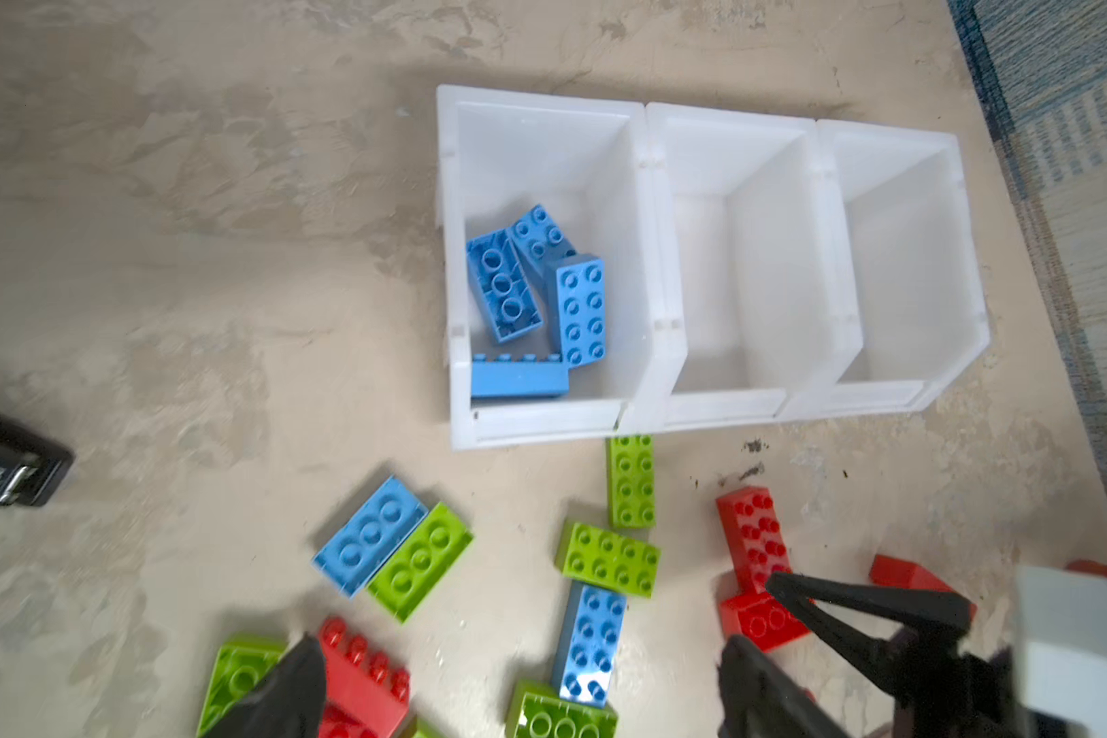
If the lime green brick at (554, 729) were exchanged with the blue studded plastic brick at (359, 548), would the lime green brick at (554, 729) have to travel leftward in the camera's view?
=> yes
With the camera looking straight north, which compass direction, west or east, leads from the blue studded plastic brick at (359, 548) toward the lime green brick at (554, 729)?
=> east
